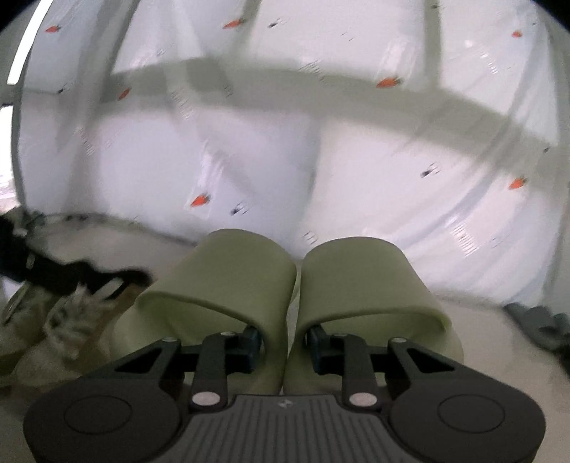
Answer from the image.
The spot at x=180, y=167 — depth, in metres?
0.665 m.
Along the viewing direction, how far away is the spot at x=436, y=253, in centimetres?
Roughly 64.3 cm from the viewpoint.
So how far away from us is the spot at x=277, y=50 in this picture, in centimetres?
The spot at x=277, y=50 sits about 52.3 cm away.
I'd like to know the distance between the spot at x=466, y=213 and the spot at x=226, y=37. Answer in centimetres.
It comes to 80.6 cm.
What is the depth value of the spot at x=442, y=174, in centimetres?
The depth is 57.2 cm.
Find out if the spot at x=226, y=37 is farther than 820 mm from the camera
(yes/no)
No
